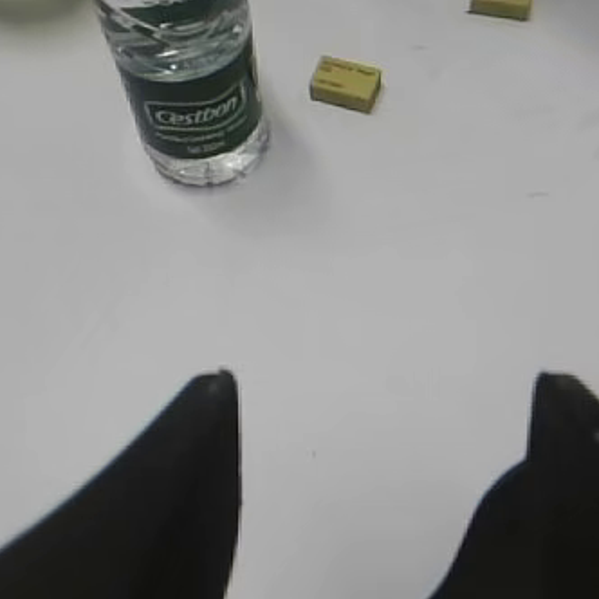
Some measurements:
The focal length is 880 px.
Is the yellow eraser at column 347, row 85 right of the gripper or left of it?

Left.

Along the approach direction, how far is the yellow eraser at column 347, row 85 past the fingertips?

32.7 centimeters.

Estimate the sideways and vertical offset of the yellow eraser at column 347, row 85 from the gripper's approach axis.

1.2 centimeters left; 2.9 centimeters down.

